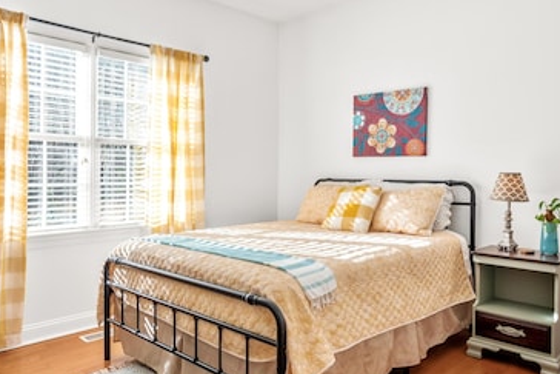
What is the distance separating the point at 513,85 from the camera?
135 inches

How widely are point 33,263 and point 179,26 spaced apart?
2.14 meters

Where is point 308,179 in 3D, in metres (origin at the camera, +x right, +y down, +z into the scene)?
(0.27, -0.07, 4.73)

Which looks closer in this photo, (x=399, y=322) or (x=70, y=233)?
(x=399, y=322)

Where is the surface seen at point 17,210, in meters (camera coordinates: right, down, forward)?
(-1.64, 0.14, 3.18)

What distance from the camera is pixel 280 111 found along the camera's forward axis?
4.99 m

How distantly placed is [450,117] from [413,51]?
626mm

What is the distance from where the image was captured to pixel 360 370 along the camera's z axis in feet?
8.26

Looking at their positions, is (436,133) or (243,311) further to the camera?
(436,133)

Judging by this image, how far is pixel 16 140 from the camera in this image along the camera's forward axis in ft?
10.4

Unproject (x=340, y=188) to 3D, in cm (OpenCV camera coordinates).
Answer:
(48, 1, 398)

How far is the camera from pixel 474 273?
3194mm

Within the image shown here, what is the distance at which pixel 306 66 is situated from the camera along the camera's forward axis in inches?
187

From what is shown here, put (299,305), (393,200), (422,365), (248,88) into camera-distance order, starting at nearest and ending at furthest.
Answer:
(299,305) → (422,365) → (393,200) → (248,88)

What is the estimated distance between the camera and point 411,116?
3938 mm

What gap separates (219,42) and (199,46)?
0.78 ft

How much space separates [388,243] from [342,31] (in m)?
2.24

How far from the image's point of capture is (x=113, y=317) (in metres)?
3.10

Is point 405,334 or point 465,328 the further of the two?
point 465,328

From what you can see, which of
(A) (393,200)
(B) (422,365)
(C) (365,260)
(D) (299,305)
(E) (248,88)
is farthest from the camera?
(E) (248,88)

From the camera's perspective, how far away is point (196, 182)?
411 cm

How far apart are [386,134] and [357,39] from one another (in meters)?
0.90

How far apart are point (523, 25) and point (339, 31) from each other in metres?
1.59
